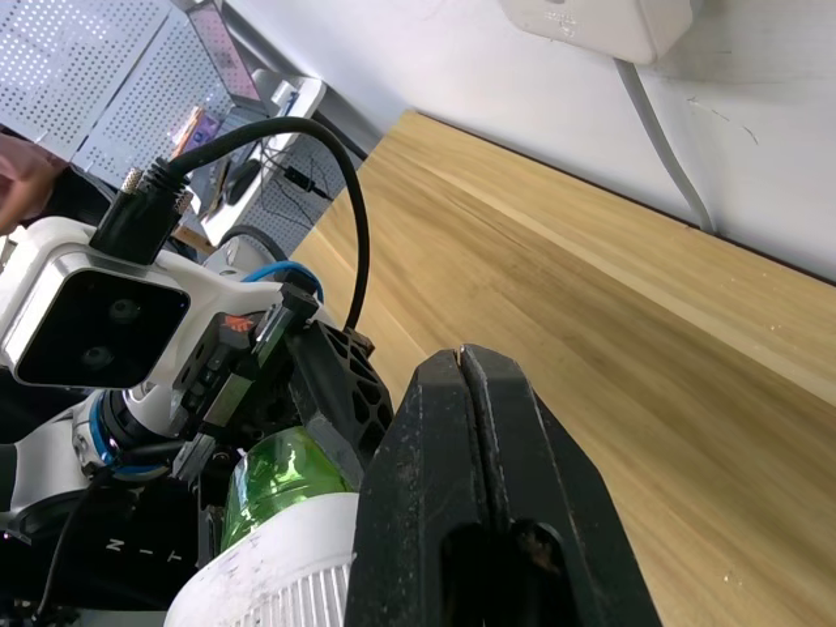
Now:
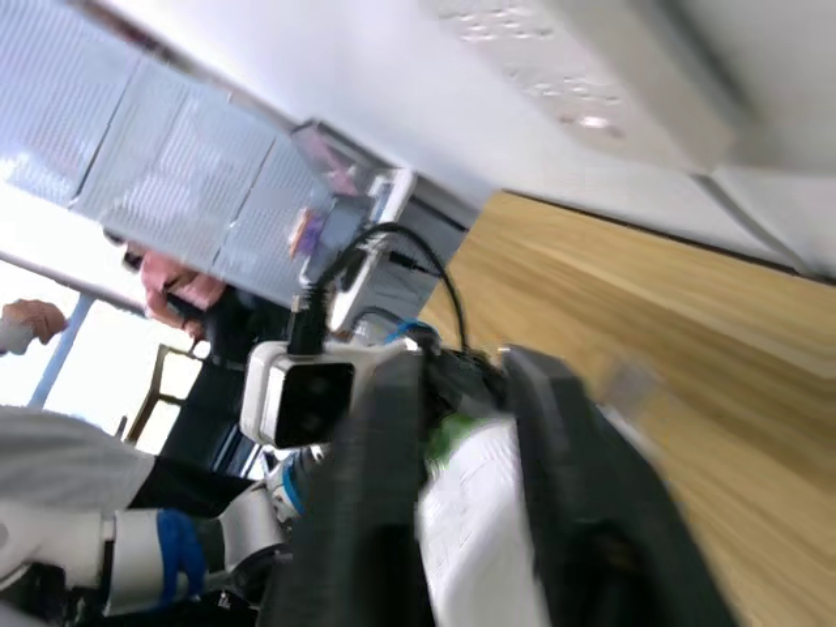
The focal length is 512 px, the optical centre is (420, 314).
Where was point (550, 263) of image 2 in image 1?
[455, 192]
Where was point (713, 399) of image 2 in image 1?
[600, 346]
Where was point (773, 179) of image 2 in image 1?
[708, 105]
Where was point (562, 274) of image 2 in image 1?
[465, 206]
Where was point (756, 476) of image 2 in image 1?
[629, 426]
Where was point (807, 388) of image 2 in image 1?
[691, 342]
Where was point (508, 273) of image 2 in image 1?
[409, 199]
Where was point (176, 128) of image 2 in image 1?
out of view
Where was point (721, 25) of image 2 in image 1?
out of view
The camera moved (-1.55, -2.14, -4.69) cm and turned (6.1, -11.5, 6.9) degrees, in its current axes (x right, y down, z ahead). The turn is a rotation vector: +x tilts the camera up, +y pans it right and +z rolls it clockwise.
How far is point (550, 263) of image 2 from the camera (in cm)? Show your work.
In image 1: (455, 192)
Lens distortion: small
Without the rotation = (455, 192) rotated by (-6.1, 11.5, -6.9) degrees = (547, 236)
Parallax in y = 236 - 263 = -27 px
Pixels from centre = 236 - 314 = -78 px
Depth = (focal length * move down - pixels from centre * move ahead) / parallax = (512 * (-2.14) - (-78) * (-4.69)) / (-27) = (-1095.68 - 365.82) / (-27) = -1461.5 / (-27) = 54.1 cm
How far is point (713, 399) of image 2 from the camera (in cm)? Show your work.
In image 1: (600, 346)
Lens distortion: small
Without the rotation = (600, 346) rotated by (-6.1, 11.5, -6.9) degrees = (735, 376)
Parallax in y = 376 - 399 = -23 px
Pixels from centre = 376 - 314 = 62 px
Depth = (focal length * move down - pixels from centre * move ahead) / parallax = (512 * (-2.14) - 62 * (-4.69)) / (-23) = (-1095.68 - (-290.78)) / (-23) = -804.9 / (-23) = 35.0 cm
